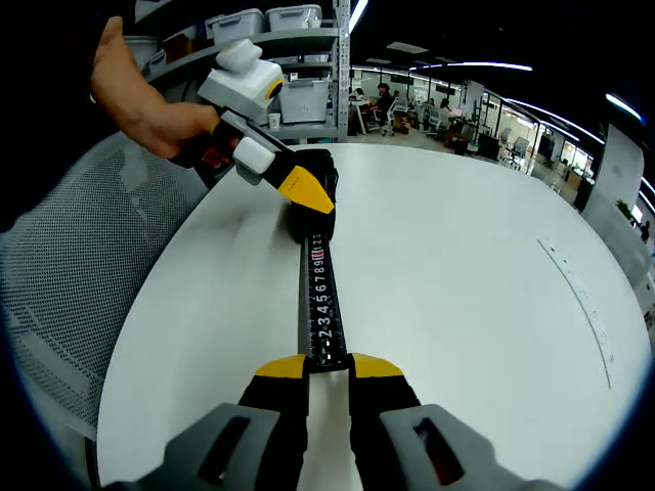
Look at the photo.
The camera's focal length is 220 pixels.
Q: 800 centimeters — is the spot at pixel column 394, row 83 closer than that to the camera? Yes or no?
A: yes
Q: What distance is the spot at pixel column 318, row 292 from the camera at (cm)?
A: The camera is 15.5 centimeters from the spot at pixel column 318, row 292.
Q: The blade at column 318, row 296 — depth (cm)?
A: Roughly 15.2 centimeters.
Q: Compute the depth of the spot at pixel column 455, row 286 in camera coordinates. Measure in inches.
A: It's roughly 7.2 inches from the lens.
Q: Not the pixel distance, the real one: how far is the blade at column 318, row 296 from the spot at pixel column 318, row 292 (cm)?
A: 0.4 centimeters or so.
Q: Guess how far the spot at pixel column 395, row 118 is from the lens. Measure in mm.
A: 4104 millimeters, roughly.
